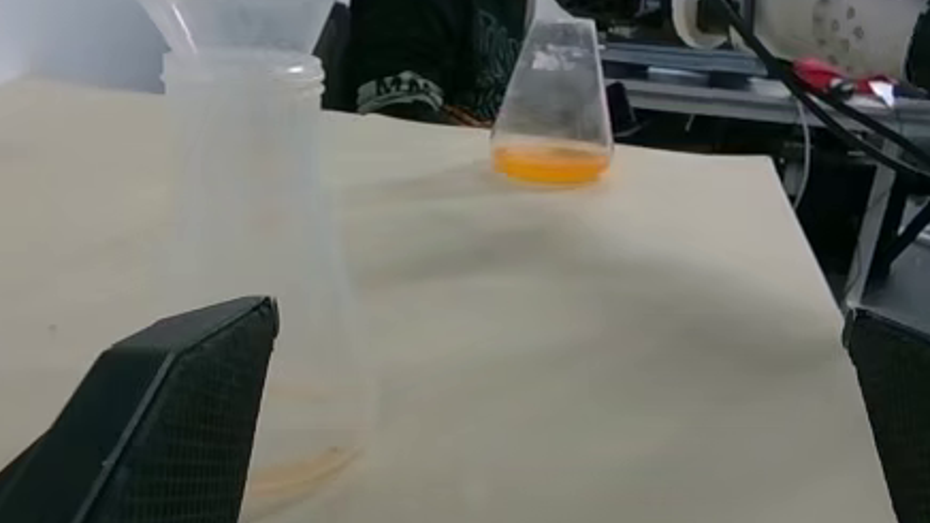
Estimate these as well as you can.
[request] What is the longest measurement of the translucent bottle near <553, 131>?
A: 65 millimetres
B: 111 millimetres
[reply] B
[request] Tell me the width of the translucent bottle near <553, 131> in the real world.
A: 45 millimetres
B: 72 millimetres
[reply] B
